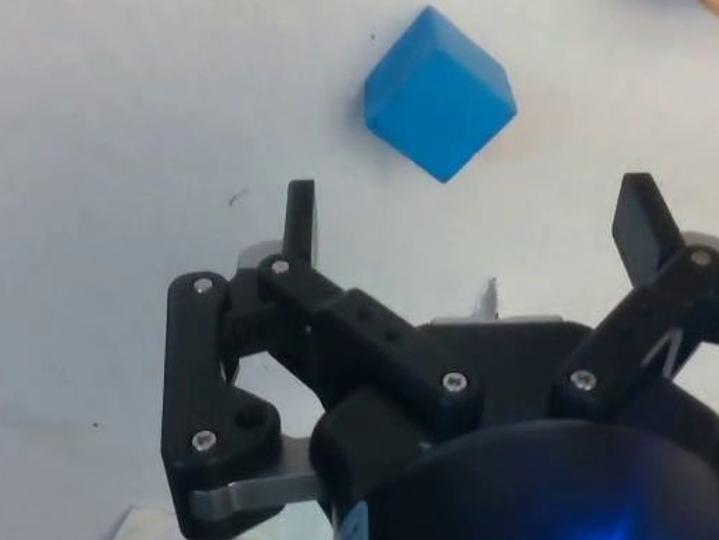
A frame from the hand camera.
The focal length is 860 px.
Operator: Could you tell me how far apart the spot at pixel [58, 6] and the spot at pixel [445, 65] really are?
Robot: about 18.6 cm
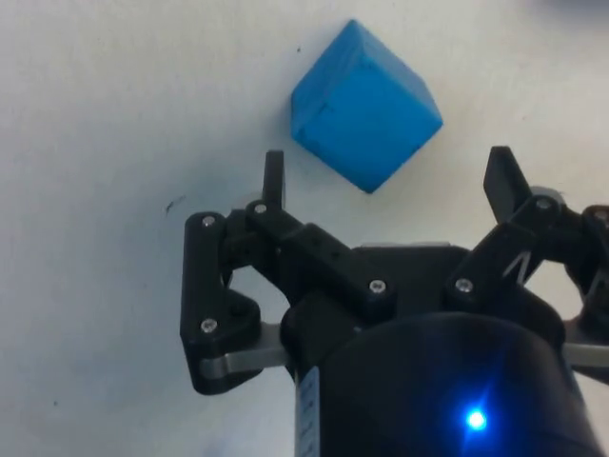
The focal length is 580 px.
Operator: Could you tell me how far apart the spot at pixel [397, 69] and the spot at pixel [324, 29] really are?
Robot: about 4.6 cm
